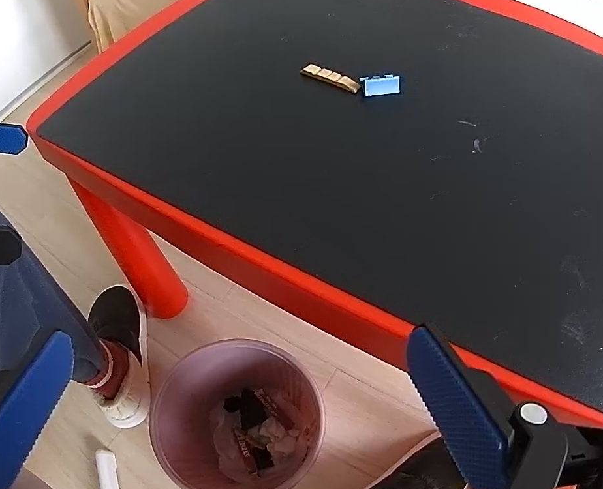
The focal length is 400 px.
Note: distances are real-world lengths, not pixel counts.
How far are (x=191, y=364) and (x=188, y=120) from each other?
310 mm

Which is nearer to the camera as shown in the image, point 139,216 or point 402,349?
point 402,349

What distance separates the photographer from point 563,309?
20.8cm

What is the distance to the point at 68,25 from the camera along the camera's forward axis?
4.053 ft

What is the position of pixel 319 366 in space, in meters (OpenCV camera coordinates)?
(0.035, 0.209, 0.670)

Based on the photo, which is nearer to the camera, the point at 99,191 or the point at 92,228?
the point at 99,191

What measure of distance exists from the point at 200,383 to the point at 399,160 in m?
0.415

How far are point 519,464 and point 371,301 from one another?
16.2 centimetres

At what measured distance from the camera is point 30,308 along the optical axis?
318 millimetres

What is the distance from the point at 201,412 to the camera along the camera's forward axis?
0.567 m

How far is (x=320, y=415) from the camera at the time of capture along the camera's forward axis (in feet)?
1.411

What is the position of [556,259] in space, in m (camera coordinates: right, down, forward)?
(0.170, 0.012, 0.227)

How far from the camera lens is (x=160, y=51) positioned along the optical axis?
39.4cm

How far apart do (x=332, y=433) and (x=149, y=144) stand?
524mm

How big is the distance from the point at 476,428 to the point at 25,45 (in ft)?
5.521

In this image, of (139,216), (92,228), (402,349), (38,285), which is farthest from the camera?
(92,228)

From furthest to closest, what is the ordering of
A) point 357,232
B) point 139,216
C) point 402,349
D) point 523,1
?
point 523,1 → point 139,216 → point 357,232 → point 402,349

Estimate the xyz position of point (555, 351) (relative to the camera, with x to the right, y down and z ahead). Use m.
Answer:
(0.150, 0.063, 0.195)

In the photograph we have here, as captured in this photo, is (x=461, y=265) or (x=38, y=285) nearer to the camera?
(x=461, y=265)

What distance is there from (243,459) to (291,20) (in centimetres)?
62.0

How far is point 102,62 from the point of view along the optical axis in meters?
0.399

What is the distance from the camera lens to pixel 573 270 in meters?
0.222

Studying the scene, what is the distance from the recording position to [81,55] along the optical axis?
1345 millimetres
